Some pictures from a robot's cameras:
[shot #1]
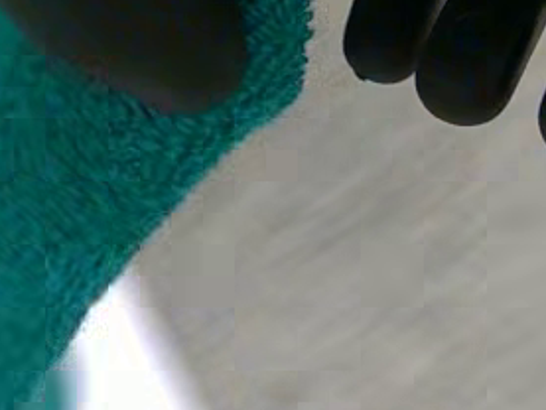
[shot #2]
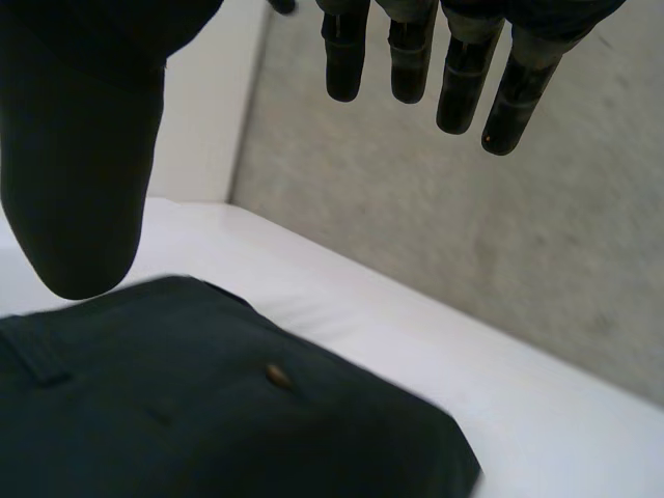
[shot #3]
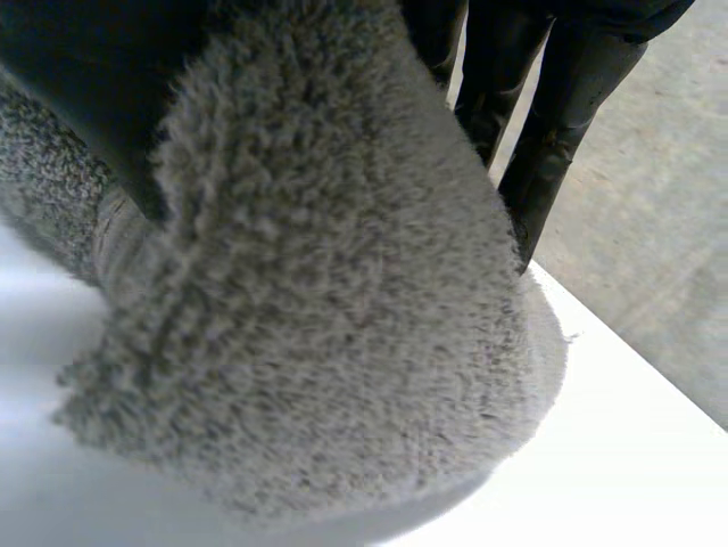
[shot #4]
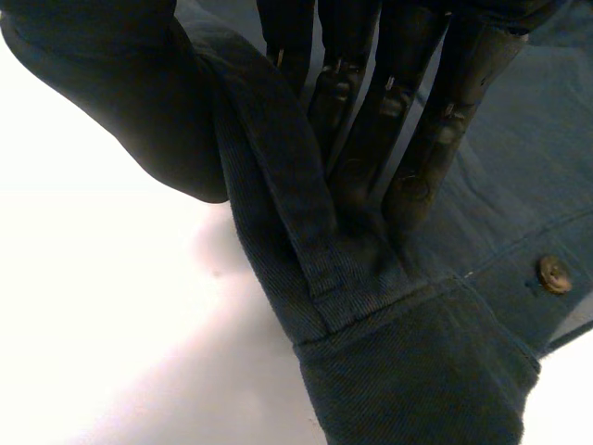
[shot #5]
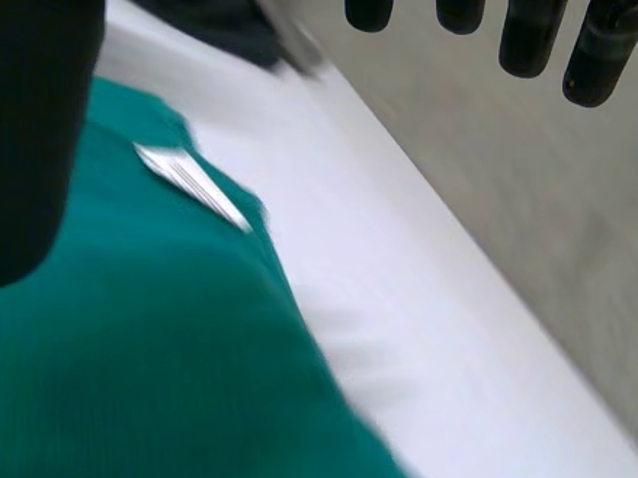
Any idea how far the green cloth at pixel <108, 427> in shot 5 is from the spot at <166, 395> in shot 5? Around 0.9 in.
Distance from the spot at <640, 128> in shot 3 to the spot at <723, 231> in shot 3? That's roughly 6.5 in.
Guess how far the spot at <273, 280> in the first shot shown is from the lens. Maybe 24.4 in.
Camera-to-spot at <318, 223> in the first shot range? Around 24.2 in.
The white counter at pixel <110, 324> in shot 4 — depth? Roughly 5.1 in.
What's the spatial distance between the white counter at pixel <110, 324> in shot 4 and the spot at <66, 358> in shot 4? About 0.6 in, straight-line.
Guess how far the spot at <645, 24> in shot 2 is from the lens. Close to 20.0 in.
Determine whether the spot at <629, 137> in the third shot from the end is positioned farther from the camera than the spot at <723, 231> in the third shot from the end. yes
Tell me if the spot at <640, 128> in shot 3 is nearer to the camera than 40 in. yes
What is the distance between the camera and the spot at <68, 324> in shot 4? Depth: 5.0 in.
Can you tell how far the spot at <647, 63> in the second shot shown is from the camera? The spot at <647, 63> in the second shot shown sits about 20.1 in away.
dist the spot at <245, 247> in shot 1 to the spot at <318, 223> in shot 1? About 2.5 in.
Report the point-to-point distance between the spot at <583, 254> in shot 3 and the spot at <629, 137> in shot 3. That's roughly 6.4 in.
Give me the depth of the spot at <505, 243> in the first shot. Its depth is about 21.6 in.
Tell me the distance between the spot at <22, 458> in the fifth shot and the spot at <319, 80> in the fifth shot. 22.5 in
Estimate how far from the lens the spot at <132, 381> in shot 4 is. 4.8 in or so.
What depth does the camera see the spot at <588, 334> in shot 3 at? Maybe 17.8 in.
